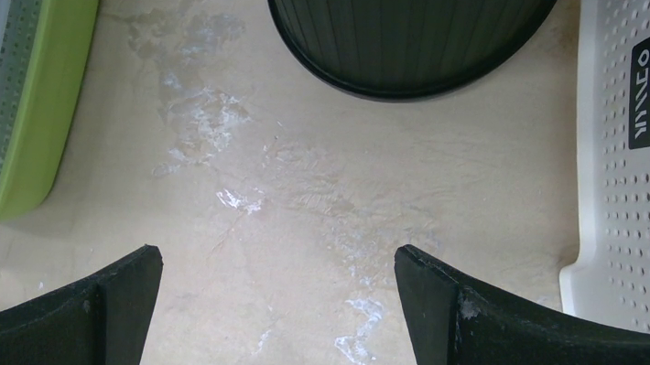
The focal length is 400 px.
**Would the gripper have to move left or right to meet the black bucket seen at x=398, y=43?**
Right for the black bucket seen at x=398, y=43.

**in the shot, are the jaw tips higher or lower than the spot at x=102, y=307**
In the shot, the jaw tips appear higher than the spot at x=102, y=307.

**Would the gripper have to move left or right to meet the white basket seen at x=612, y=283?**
Right for the white basket seen at x=612, y=283.

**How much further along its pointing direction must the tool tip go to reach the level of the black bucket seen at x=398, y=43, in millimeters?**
Close to 159 mm.

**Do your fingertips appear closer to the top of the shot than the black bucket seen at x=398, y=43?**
No.

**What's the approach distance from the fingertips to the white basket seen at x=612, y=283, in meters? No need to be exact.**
Estimated 0.04 m.

